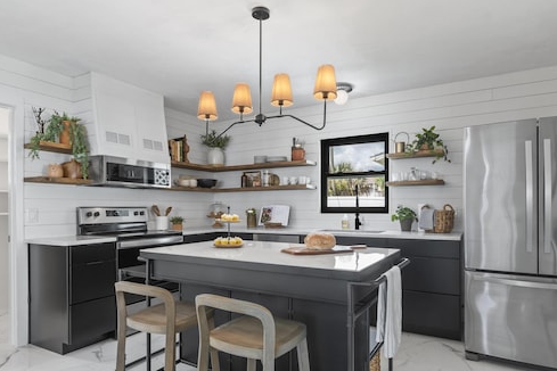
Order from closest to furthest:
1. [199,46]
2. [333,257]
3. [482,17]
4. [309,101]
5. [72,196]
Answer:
[333,257] < [482,17] < [199,46] < [72,196] < [309,101]

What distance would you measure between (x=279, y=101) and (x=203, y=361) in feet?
5.19

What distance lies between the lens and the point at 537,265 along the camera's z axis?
2905 mm

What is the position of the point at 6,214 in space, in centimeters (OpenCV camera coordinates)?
(-304, 33, 449)

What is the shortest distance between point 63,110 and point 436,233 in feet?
12.9

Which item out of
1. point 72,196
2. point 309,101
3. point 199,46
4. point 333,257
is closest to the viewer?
point 333,257

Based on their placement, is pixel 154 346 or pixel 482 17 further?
pixel 154 346

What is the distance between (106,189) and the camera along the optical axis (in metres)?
4.36

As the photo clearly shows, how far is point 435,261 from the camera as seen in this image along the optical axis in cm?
365

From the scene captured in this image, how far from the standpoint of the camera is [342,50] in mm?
3438

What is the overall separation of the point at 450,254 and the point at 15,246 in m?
3.97

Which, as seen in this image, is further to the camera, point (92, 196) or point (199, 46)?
point (92, 196)

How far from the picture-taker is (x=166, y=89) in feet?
14.8

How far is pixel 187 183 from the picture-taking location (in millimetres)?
5245

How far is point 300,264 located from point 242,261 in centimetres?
34

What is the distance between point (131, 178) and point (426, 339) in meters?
3.33

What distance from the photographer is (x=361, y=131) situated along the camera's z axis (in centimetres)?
477

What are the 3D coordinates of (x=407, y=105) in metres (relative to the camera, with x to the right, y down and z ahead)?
(1.46, -0.91, 4.50)

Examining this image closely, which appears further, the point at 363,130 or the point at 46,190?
the point at 363,130

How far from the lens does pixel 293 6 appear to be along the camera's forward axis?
107 inches

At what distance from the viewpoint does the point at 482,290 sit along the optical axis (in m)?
3.11

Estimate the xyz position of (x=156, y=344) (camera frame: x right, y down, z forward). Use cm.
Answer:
(-111, 146, 358)

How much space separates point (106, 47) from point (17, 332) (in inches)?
104
